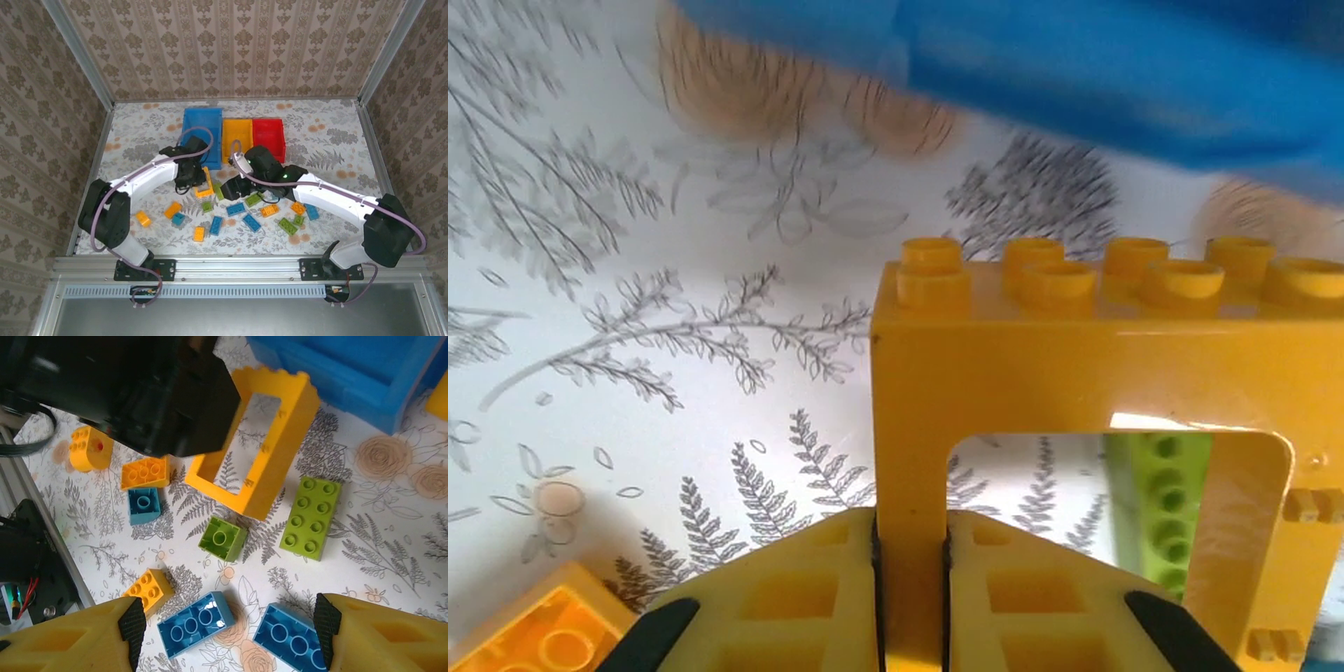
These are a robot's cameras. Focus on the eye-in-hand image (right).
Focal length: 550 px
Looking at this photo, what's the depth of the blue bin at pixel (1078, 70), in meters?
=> around 0.088 m
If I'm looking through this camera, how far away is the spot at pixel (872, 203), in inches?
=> around 5.6 in
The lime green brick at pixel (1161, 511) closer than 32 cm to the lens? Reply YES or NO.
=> YES
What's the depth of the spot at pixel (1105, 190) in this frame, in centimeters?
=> around 14.6 cm
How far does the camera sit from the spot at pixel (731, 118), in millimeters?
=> around 134 mm
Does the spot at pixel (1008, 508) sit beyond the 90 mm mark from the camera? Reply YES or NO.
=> YES
